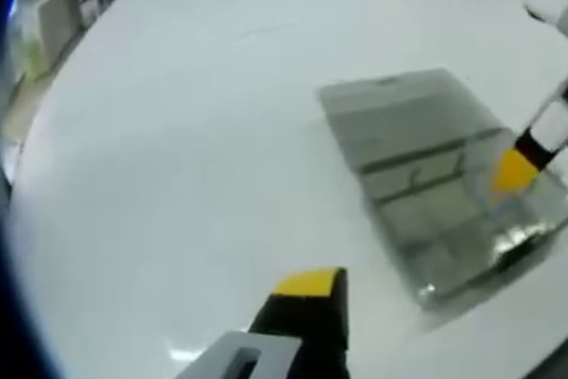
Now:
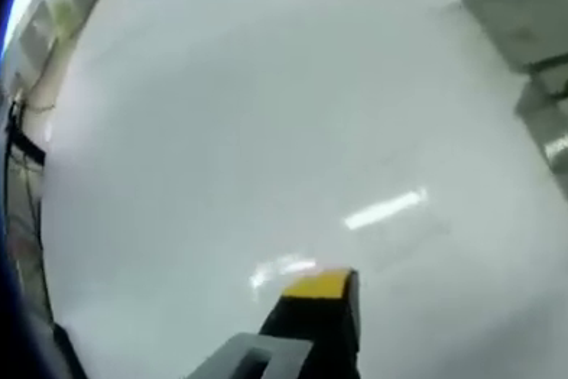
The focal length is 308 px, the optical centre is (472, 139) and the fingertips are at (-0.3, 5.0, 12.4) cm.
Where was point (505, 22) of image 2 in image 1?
[357, 132]
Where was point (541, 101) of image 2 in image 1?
[372, 202]
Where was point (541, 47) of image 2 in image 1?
[379, 152]
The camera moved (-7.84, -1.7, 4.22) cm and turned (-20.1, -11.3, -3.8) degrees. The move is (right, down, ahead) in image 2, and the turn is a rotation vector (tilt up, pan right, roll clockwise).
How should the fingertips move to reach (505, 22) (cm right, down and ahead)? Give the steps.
In image 1: (357, 132)
Lens distortion: too large to triangulate
Depth by eye ≈ 21.8 cm
Right of the camera ≈ 2.5 cm
Down from the camera ≈ -8.7 cm
Offset = (right, down, depth) - fingertips = (2.5, -8.7, 21.8) - (-0.3, 5.0, 12.4) = (2.8, -13.7, 9.4) cm
Is that point where the fingertips would close? no
